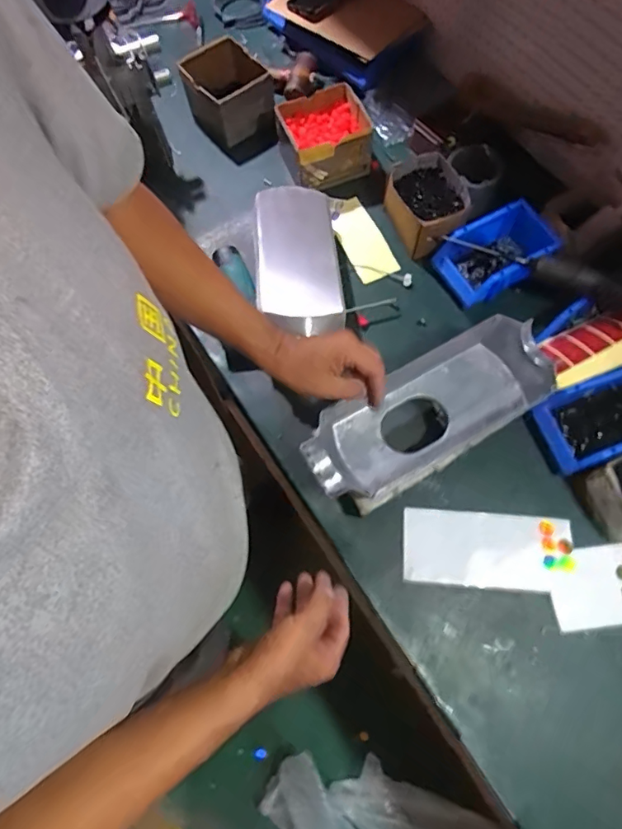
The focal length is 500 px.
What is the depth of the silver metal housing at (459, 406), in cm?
72.0
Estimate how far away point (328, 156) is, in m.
0.911
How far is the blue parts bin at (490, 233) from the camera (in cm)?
84.6
